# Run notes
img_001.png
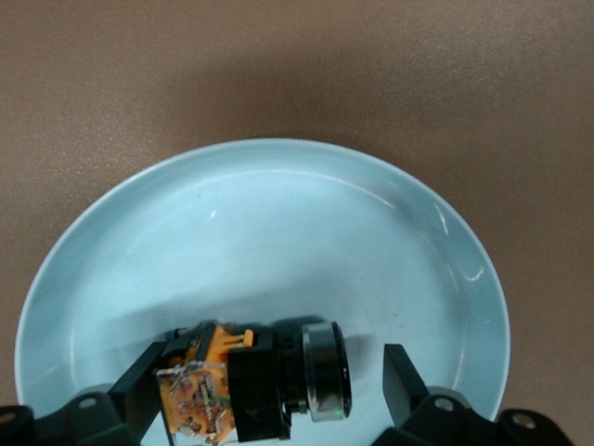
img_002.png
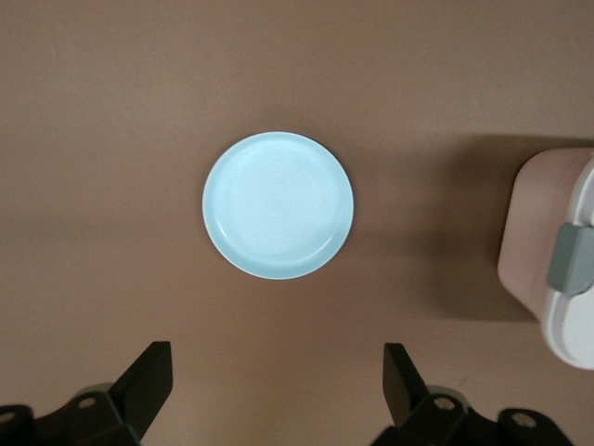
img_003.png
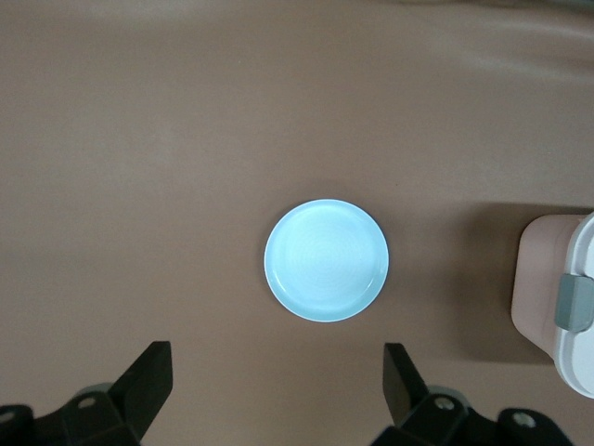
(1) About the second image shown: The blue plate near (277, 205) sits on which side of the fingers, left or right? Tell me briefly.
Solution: Left, no doubt.
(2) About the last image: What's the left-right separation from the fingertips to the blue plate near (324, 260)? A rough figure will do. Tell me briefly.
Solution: Looks like 5 cm right.
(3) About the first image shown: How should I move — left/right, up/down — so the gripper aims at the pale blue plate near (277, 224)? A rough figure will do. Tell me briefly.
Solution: About 0 cm right and 7 cm up.
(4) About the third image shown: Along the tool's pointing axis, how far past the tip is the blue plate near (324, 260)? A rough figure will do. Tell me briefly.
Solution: 39 cm along the approach axis.
